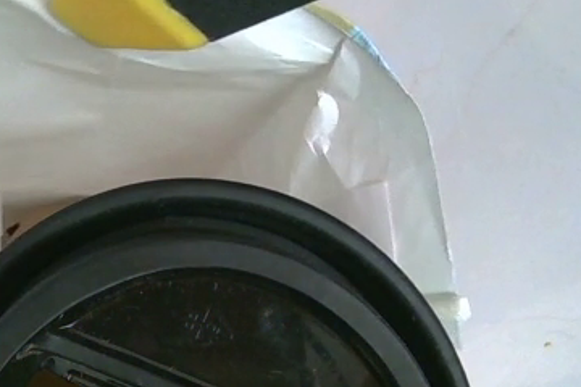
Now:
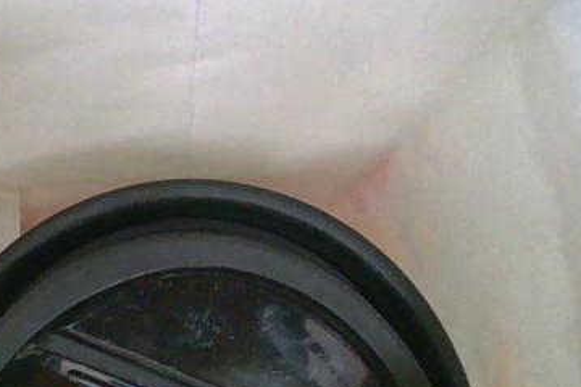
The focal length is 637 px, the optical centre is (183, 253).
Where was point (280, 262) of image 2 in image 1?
moved
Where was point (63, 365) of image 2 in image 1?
moved
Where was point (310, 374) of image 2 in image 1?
moved
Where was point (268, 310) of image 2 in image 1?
moved
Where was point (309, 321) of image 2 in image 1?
moved
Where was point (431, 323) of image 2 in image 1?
on the gripper
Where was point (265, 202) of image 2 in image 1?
on the gripper
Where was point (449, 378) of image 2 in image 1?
on the gripper
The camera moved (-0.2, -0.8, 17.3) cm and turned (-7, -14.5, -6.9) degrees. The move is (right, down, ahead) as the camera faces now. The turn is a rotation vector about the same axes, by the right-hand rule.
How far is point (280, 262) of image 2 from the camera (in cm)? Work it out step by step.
In image 1: it moved, so can't triangulate
Estimated depth: about 8.5 cm
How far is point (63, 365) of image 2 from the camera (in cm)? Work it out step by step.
In image 1: it moved, so can't triangulate
Estimated depth: about 8.6 cm
